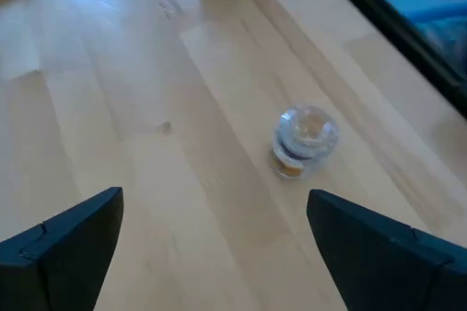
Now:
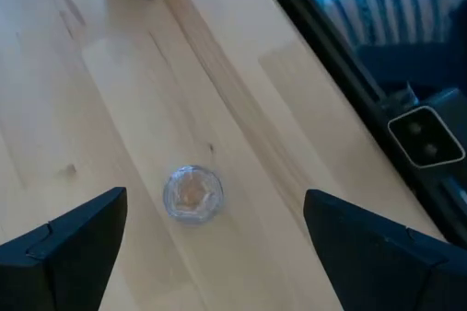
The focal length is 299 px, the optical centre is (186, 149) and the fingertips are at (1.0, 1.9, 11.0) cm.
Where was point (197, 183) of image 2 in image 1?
[316, 117]
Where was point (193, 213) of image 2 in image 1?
[314, 141]
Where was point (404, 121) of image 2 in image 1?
out of view
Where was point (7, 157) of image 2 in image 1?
[106, 114]
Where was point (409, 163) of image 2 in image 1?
out of view
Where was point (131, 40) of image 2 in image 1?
[223, 25]
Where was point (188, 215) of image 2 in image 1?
[307, 146]
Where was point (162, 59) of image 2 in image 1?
[253, 41]
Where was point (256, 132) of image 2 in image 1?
[346, 103]
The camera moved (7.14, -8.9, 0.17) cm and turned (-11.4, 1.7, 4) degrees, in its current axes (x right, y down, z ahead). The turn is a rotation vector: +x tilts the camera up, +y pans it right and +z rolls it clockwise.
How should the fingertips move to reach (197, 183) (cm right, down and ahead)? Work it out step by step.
In image 1: (316, 117)
Lens distortion: small
Without the rotation = (316, 117) rotated by (11.4, -1.7, -4) degrees = (306, 46)
Parallax in y = 46 - 183 = -137 px
Pixels from centre = 46 - 149 = -103 px
Depth = (focal length × move down - pixels from centre × move ahead) / parallax = (299 × (-8.9) - (-103) × 0.17) / (-137) = (-2661.1 - (-17.51)) / (-137) = -2643.59 / (-137) = 19.3 cm
Right of the camera = (x - centre x) × depth / focal length = (197 - 186) × 19.3 / 299 = 0.7 cm
Down from the camera = (y - centre y) × depth / focal length = (183 - 149) × 19.3 / 299 = 2.2 cm
From the fingertips = (right, down, depth) - fingertips = (0.7, 2.2, 19.3) - (1.0, 1.9, 11.0) = (-0.3, 0.3, 8.3) cm
Is that point where the fingertips would close? no
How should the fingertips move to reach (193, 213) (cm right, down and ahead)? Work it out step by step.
In image 1: (314, 141)
Lens distortion: small
Without the rotation = (314, 141) rotated by (11.4, -1.7, -4) degrees = (304, 72)
Parallax in y = 72 - 213 = -141 px
Pixels from centre = 72 - 149 = -77 px
Depth = (focal length × move down - pixels from centre × move ahead) / parallax = (299 × (-8.9) - (-77) × 0.17) / (-141) = (-2661.1 - (-13.09)) / (-141) = -2648.01 / (-141) = 18.8 cm
Right of the camera = (x - centre x) × depth / focal length = (193 - 186) × 18.8 / 299 = 0.4 cm
Down from the camera = (y - centre y) × depth / focal length = (213 - 149) × 18.8 / 299 = 4.0 cm
From the fingertips = (right, down, depth) - fingertips = (0.4, 4.0, 18.8) - (1.0, 1.9, 11.0) = (-0.6, 2.1, 7.8) cm
Is that point where the fingertips would close? no
